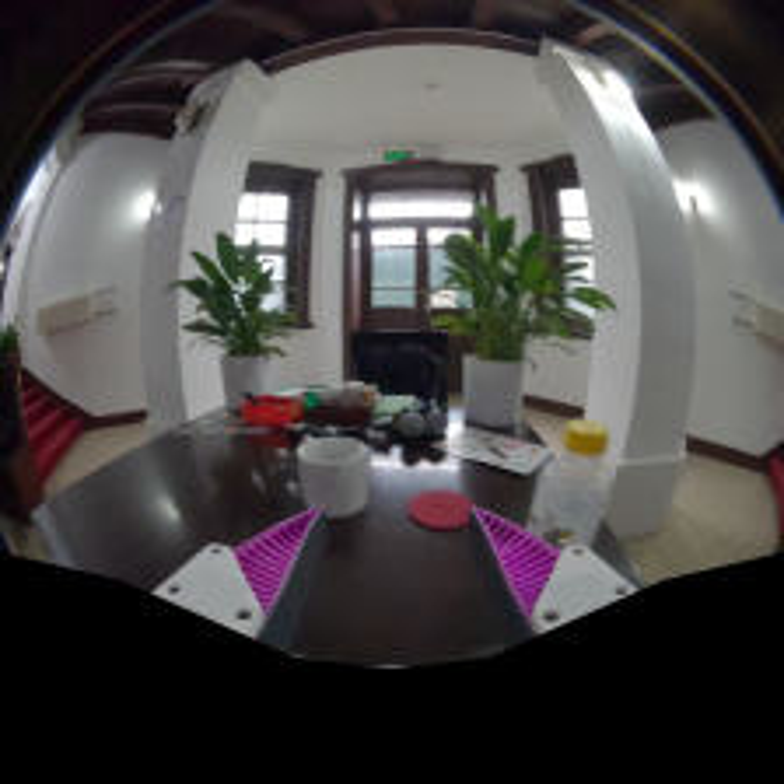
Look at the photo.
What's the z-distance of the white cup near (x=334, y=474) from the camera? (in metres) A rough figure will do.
It's roughly 0.35 metres from the lens.
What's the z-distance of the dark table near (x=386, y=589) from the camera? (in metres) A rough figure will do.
It's roughly 0.25 metres from the lens.
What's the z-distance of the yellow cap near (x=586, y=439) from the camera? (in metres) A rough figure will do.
It's roughly 0.19 metres from the lens.
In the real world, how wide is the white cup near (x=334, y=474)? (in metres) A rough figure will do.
Around 0.09 metres, I'd say.
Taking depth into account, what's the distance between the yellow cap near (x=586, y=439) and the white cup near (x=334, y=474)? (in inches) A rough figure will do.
That's roughly 11 inches.
